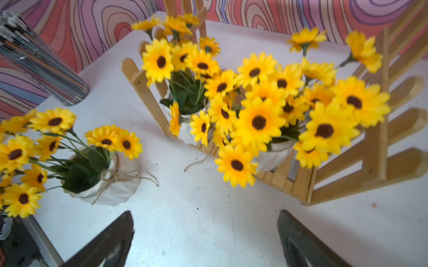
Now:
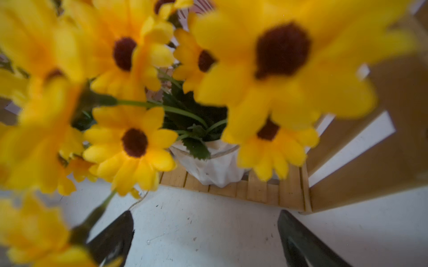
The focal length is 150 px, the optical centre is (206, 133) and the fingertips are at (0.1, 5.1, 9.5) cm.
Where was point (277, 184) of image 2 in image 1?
[293, 181]
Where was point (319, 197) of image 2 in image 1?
[317, 196]
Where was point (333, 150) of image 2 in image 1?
[333, 172]
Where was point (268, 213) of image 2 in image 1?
[281, 197]
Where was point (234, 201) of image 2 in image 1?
[260, 183]
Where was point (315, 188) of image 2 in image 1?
[317, 191]
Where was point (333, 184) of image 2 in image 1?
[328, 188]
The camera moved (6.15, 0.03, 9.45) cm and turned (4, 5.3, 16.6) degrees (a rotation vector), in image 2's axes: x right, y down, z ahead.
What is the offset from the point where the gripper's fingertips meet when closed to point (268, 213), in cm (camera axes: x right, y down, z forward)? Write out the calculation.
Same point in image 1: (281, 197)
Lens distortion: small
With the camera's turn undone = (281, 197) rotated by (-4, -5.3, -16.6) degrees = (282, 184)
Shift in y = 184 - 213 = -29 px
Pixels from centre = 184 - 133 = 51 px
Depth = (focal length * move down - pixels from centre * move ahead) / shift = (150 * 0.03 - 51 * 9.45) / (-29) = (4.5 - 481.95) / (-29) = -477.45 / (-29) = 16.5 cm
Right of the camera: about 6.8 cm
Down from the camera: about 8.3 cm
Offset = (right, down, depth) - fingertips = (6.8, 8.3, 16.5) - (0.1, 5.1, 9.5) = (6.7, 3.2, 7.0) cm
Between the fingers? no
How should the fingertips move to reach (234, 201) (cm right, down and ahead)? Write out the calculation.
Same point in image 1: (260, 183)
Lens distortion: small
With the camera's turn undone = (260, 183) rotated by (-4, -5.3, -16.6) degrees = (259, 177)
Shift in x = 259 - 234 = 25 px
Pixels from centre = 259 - 206 = 53 px
Depth = (focal length * move right - pixels from centre * move ahead) / shift = (150 * 6.15 - 53 * 9.45) / 25 = (922.5 - 500.85) / 25 = 421.65 / 25 = 16.9 cm
Right of the camera: about 3.1 cm
Down from the camera: about 7.2 cm
Offset = (right, down, depth) - fingertips = (3.1, 7.2, 16.9) - (0.1, 5.1, 9.5) = (3.0, 2.1, 7.4) cm
Between the fingers? no
